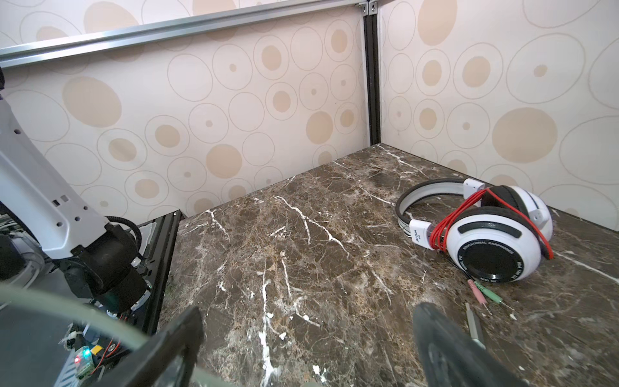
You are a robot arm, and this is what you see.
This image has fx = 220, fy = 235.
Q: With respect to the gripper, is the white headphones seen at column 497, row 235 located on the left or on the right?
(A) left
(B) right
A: B
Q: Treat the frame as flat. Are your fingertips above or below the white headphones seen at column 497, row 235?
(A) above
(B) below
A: B
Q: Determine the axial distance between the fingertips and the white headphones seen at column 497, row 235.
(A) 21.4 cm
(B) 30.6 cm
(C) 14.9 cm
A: C
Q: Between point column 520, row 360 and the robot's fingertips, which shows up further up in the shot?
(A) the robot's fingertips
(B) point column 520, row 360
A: A
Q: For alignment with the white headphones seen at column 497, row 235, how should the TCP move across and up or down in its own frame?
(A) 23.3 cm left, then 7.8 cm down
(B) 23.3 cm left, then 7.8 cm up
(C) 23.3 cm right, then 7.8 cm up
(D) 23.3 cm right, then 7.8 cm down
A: D
